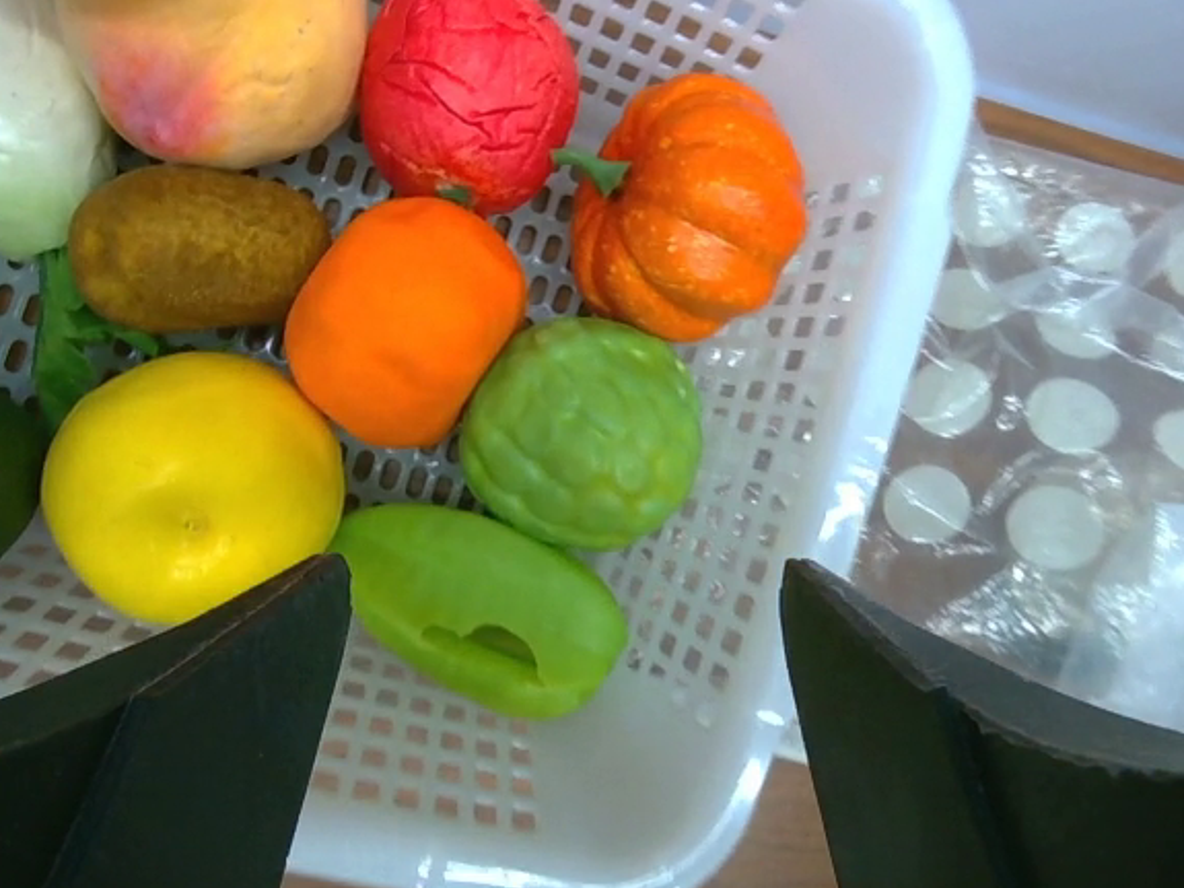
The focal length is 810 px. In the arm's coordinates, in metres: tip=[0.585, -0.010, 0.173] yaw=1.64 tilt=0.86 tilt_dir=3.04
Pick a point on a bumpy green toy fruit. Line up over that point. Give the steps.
Bumpy green toy fruit: at (579, 431)
Spot straight below the gripper: (516, 527)
Offset right in the picture ~ 0.017 m
Offset up in the picture ~ 0.028 m
Picture right, in the arm's axes = (cos(yaw), sin(yaw)) = (cos(1.64), sin(1.64)) = (-0.069, 0.998)
Picture up, in the arm's axes = (-sin(yaw), cos(yaw)) = (-0.998, -0.069)
Move = offset right * picture right + offset up * picture up = 0.017 * (-0.069, 0.998) + 0.028 * (-0.998, -0.069) = (-0.029, 0.015) m
New position = tip + move = (0.585, -0.010) + (-0.029, 0.015) = (0.556, 0.005) m
Distance to move = sqrt((-0.029)**2 + 0.015**2) = 0.033 m
Lined up to begin with (within 0.02 m)? 0.033 >= 0.02, so no
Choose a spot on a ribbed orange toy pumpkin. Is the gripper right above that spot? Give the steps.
Ribbed orange toy pumpkin: at (688, 198)
Spot straight below the gripper: (516, 527)
Offset right in the picture ~ 0.046 m
Offset up in the picture ~ 0.094 m
Picture right, in the arm's axes = (cos(yaw), sin(yaw)) = (cos(1.64), sin(1.64)) = (-0.069, 0.998)
Picture up, in the arm's axes = (-sin(yaw), cos(yaw)) = (-0.998, -0.069)
Move = offset right * picture right + offset up * picture up = 0.046 * (-0.069, 0.998) + 0.094 * (-0.998, -0.069) = (-0.097, 0.039) m
New position = tip + move = (0.585, -0.010) + (-0.097, 0.039) = (0.488, 0.029) m
Distance to move = sqrt((-0.097)**2 + 0.039**2) = 0.105 m
Lined up (within 0.02 m)? 0.105 >= 0.02, so no
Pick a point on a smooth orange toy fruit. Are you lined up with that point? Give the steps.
Smooth orange toy fruit: at (400, 318)
Spot straight below the gripper: (516, 527)
Offset right in the picture ~ -0.033 m
Offset up in the picture ~ 0.058 m
Picture right, in the arm's axes = (cos(yaw), sin(yaw)) = (cos(1.64), sin(1.64)) = (-0.069, 0.998)
Picture up, in the arm's axes = (-sin(yaw), cos(yaw)) = (-0.998, -0.069)
Move = offset right * picture right + offset up * picture up = -0.033 * (-0.069, 0.998) + 0.058 * (-0.998, -0.069) = (-0.056, -0.037) m
New position = tip + move = (0.585, -0.010) + (-0.056, -0.037) = (0.529, -0.047) m
Distance to move = sqrt((-0.056)**2 + (-0.037)**2) = 0.067 m
Lined up (within 0.02 m)? 0.067 >= 0.02, so no
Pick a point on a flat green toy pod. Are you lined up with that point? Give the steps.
Flat green toy pod: at (476, 606)
Spot straight below the gripper: (516, 527)
Offset right in the picture ~ -0.011 m
Offset up in the picture ~ -0.024 m
Picture right, in the arm's axes = (cos(yaw), sin(yaw)) = (cos(1.64), sin(1.64)) = (-0.069, 0.998)
Picture up, in the arm's axes = (-sin(yaw), cos(yaw)) = (-0.998, -0.069)
Move = offset right * picture right + offset up * picture up = -0.011 * (-0.069, 0.998) + (-0.024) * (-0.998, -0.069) = (0.025, -0.009) m
New position = tip + move = (0.585, -0.010) + (0.025, -0.009) = (0.610, -0.019) m
Distance to move = sqrt(0.025**2 + (-0.009)**2) = 0.027 m
Lined up (within 0.02 m)? 0.027 >= 0.02, so no
